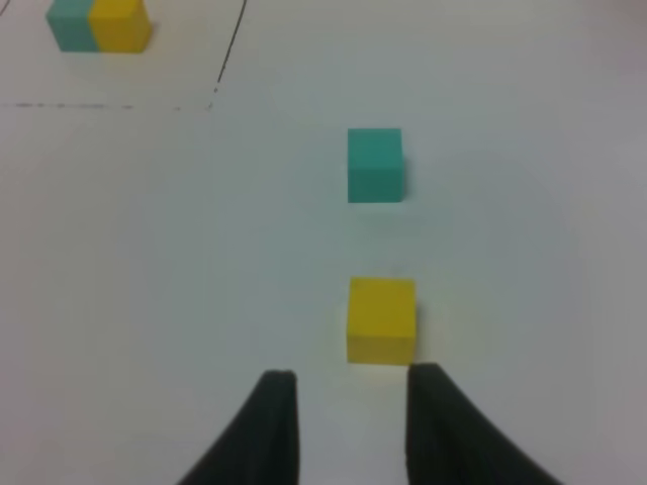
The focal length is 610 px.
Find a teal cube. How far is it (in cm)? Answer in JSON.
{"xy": [374, 165], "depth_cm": 41.2}
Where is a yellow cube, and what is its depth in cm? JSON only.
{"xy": [381, 319], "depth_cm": 34.2}
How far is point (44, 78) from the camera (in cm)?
53.7
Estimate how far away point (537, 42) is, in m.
0.544
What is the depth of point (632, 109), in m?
0.485
